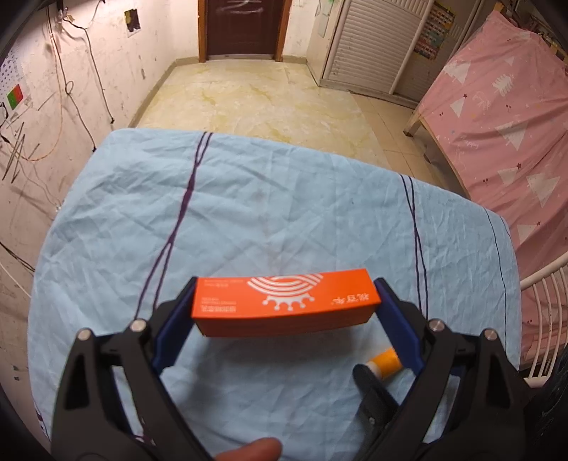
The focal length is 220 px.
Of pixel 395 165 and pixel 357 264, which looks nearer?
pixel 357 264

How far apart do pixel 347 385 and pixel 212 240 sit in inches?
5.34

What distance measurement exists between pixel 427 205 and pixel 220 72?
218.1cm

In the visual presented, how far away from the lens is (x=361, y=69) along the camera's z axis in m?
1.531

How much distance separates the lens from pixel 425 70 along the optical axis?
147.3 centimetres

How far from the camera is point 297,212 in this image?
16.5 cm

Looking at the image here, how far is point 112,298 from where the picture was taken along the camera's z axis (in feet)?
0.364

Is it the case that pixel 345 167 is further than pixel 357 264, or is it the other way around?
pixel 345 167

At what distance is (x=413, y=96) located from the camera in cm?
179.8

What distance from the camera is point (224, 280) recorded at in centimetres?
10.0

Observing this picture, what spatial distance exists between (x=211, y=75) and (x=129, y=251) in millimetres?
2124

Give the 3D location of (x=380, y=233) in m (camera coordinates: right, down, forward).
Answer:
(0.076, 0.008, 0.170)

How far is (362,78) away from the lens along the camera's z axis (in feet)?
5.343

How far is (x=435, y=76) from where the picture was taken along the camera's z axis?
151.0cm

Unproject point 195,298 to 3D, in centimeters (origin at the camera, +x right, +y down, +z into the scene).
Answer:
(-4.3, 3.4, 9.1)

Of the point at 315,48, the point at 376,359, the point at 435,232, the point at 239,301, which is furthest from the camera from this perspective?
the point at 315,48

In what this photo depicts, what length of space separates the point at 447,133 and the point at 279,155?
1.578 meters
